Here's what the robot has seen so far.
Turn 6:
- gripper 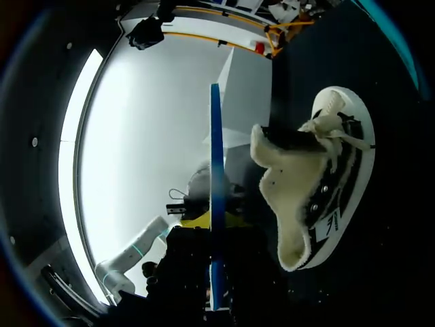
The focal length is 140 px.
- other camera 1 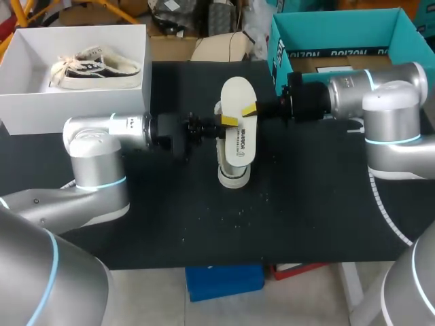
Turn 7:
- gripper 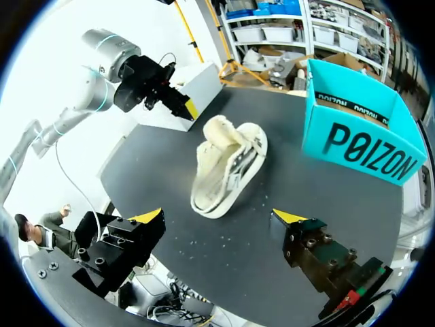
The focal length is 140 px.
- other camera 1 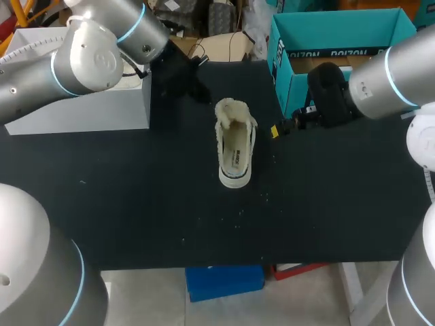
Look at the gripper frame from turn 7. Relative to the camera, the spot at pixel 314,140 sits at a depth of 0.26 metres.
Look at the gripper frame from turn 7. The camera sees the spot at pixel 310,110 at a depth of 0.23 metres.
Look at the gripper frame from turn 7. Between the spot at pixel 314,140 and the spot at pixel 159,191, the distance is 0.43 metres.
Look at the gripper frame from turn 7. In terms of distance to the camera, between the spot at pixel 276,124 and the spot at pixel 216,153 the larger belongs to the spot at pixel 276,124.
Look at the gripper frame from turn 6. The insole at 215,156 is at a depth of 0.10 metres.
